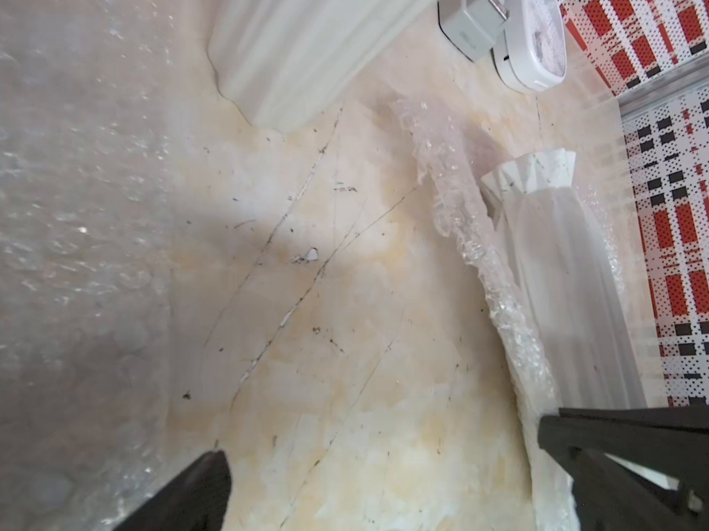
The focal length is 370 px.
Q1. In gripper-forward terms, how far away is the white square clock at (532, 40) from the tips? Report lengths in centimeters. Reply in plain English.
A1. 34.5 cm ahead.

Q2. Estimate how far the white square clock at (532, 40) sits to the left or right of the gripper tips. Report lengths in centimeters. Reply in plain English.
A2. From here, 13.1 cm to the right.

Q3. If I want the jaws centered on the white square clock at (532, 40) vertically in the wrist view, how far up or down do I go? Report lengths in centimeters. Reply in plain English.
A3. A correction of 11.1 cm up.

